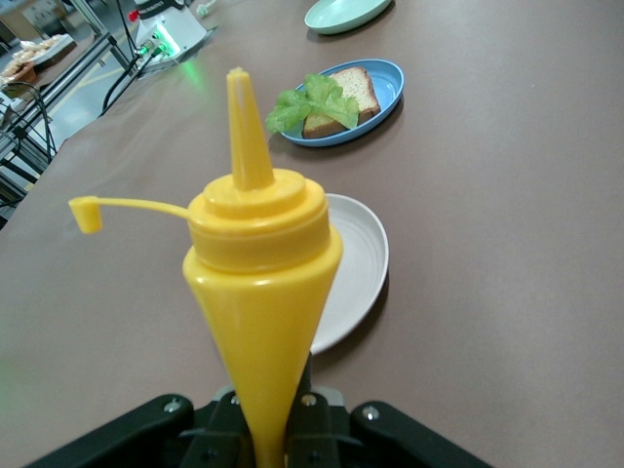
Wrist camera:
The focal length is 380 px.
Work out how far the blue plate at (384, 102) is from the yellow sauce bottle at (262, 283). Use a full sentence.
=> Taking depth into account, the blue plate at (384, 102) and the yellow sauce bottle at (262, 283) are 49.3 cm apart.
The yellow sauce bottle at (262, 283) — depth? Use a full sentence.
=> The yellow sauce bottle at (262, 283) is at a depth of 9.0 cm.
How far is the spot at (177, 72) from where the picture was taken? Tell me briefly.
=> The depth of the spot at (177, 72) is 98.3 cm.
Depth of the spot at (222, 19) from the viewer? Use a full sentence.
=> Relative to the camera, the spot at (222, 19) sits at a depth of 113.8 cm.
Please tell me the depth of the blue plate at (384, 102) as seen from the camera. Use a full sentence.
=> The z-distance from the camera to the blue plate at (384, 102) is 52.8 cm.
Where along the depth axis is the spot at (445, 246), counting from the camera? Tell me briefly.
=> The spot at (445, 246) is at a depth of 36.2 cm.
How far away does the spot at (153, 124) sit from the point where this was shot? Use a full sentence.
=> From where the picture was taken, the spot at (153, 124) is about 81.9 cm away.
